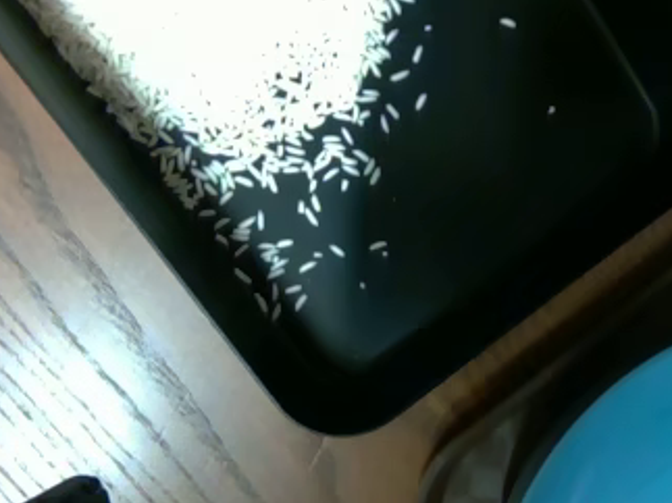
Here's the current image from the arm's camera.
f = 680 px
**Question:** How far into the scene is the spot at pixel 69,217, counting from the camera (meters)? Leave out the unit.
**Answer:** 0.244

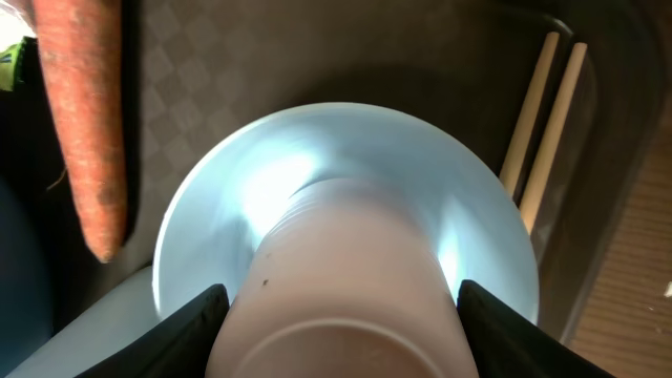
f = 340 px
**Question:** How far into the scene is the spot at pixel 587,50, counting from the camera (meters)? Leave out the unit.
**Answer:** 0.135

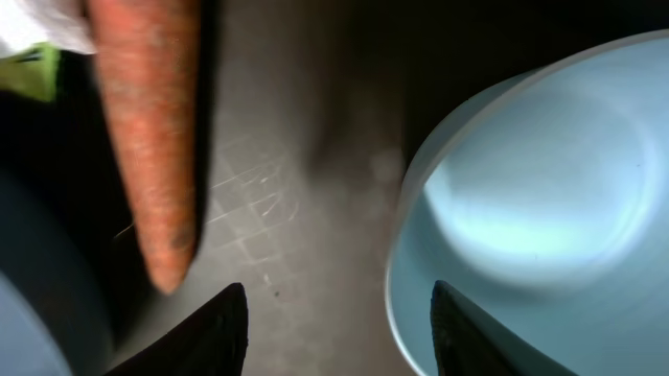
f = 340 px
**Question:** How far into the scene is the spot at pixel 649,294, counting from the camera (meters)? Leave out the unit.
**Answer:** 0.136

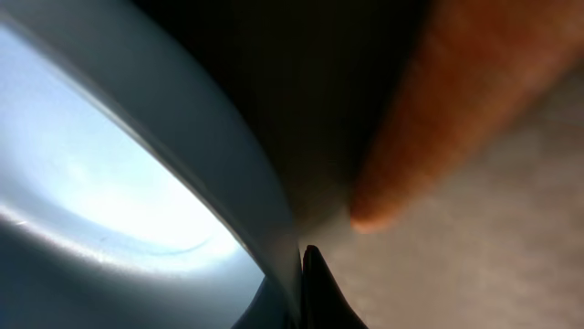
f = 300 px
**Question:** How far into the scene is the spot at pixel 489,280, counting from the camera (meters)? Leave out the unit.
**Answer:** 0.134

